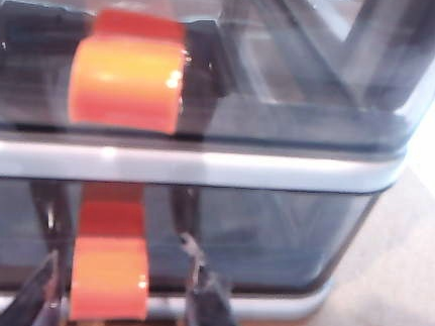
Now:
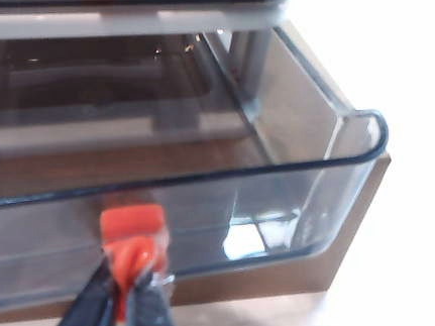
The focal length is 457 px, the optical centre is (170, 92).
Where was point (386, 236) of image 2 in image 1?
out of view
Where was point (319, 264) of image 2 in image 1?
out of view
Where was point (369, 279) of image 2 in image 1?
out of view
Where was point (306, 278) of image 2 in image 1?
out of view
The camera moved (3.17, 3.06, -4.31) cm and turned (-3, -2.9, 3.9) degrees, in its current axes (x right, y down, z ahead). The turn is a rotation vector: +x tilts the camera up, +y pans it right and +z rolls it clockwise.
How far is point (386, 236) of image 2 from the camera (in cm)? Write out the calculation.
Same point in image 1: out of view, so can't triangulate
Depth by eye ≈ 26.1 cm
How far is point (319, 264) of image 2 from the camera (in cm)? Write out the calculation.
Same point in image 1: out of view, so can't triangulate
Depth by eye ≈ 21.3 cm
